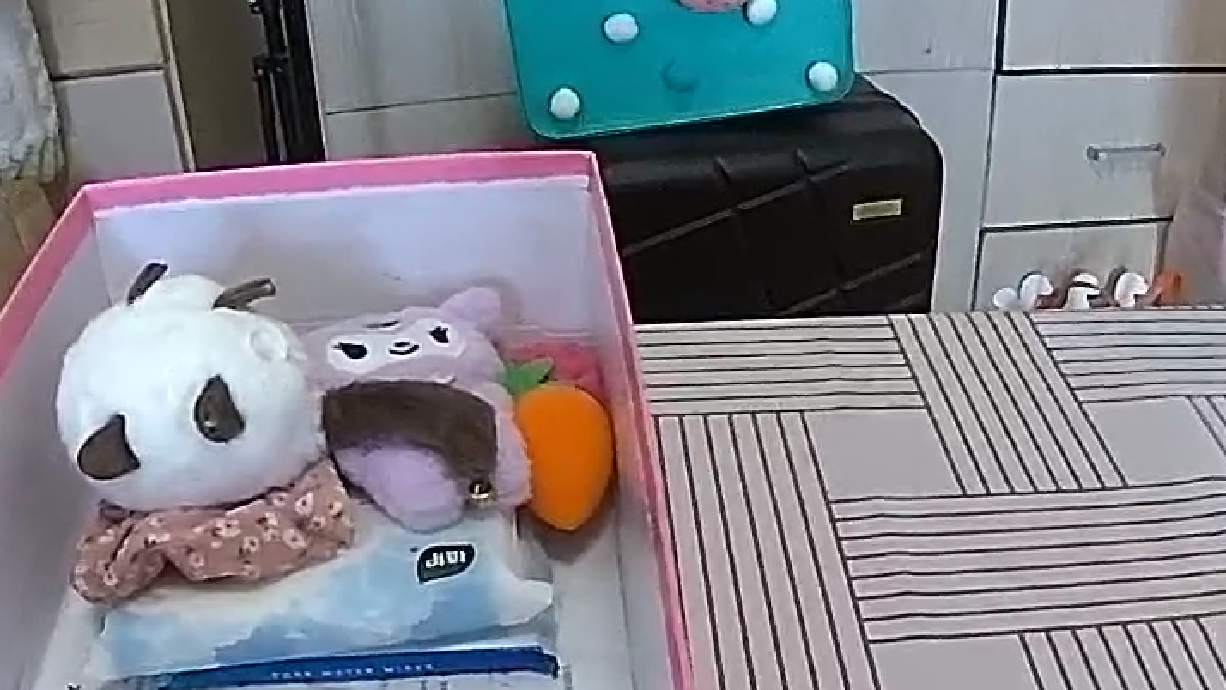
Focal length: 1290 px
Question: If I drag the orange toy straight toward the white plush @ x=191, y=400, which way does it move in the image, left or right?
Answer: left

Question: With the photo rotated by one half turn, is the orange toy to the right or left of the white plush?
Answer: left

